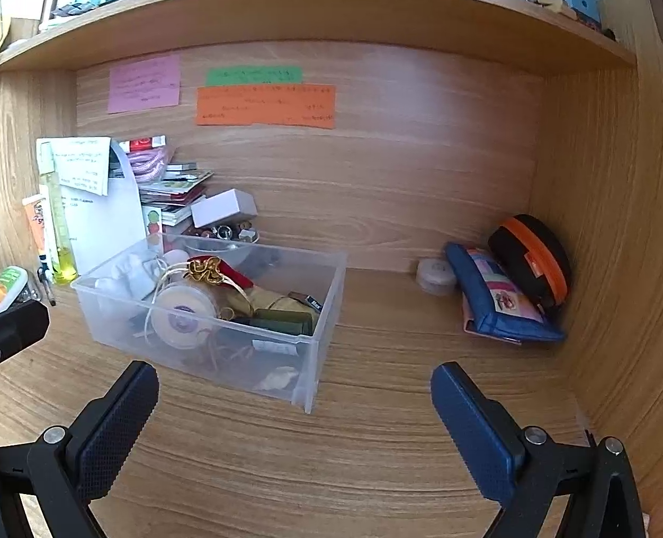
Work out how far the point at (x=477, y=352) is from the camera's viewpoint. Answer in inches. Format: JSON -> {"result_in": 13.4}
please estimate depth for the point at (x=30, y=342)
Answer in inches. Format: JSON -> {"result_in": 3.6}
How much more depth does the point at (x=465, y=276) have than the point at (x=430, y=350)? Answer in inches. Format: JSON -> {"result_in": 2.3}
